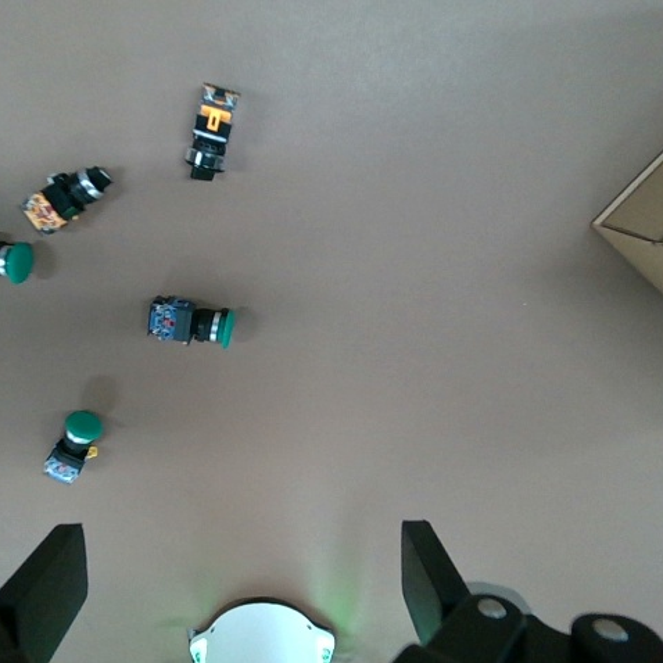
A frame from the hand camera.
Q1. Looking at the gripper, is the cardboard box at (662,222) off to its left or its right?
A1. right

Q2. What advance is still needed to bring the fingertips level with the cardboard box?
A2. about 27.5 cm

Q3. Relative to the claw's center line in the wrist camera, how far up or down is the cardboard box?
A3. up: 11.9 cm

